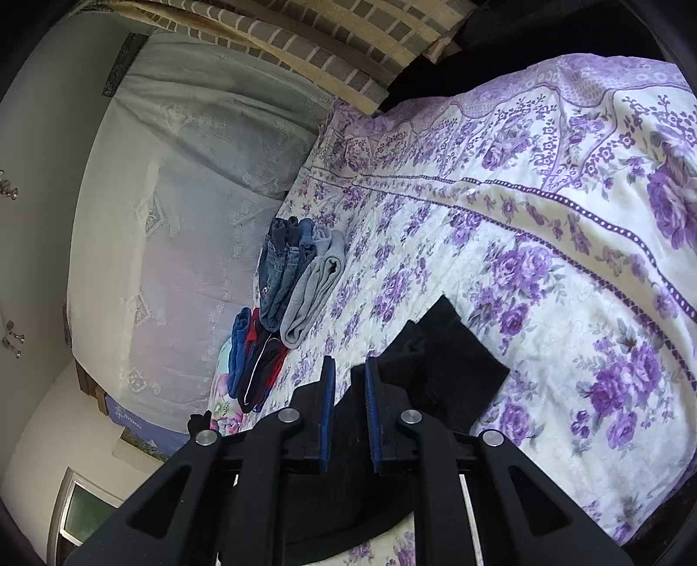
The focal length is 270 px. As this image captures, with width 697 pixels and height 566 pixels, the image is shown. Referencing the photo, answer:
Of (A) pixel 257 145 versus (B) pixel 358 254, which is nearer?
(B) pixel 358 254

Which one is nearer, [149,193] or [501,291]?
[501,291]

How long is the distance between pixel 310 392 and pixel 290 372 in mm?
474

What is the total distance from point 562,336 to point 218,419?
3.098 ft

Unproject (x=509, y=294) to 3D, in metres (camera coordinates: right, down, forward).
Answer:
(0.099, -0.001, 0.145)

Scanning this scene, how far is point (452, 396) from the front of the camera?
14.2cm

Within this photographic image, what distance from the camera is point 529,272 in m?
0.136

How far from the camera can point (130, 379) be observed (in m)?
1.065

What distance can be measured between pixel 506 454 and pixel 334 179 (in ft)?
2.442

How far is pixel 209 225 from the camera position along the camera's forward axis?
0.846 meters

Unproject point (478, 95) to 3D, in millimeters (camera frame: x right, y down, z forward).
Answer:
(184, -289, 269)

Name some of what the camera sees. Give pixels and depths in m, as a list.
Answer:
- bedspread [566, 261]: 0.117 m

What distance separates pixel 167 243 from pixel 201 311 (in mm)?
325

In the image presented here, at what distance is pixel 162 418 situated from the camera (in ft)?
3.952

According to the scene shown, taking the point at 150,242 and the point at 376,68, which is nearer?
the point at 376,68

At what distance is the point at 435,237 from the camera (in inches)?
10.02

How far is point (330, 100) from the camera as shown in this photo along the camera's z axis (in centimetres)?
70.8

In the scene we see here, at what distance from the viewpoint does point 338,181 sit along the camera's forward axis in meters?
0.696
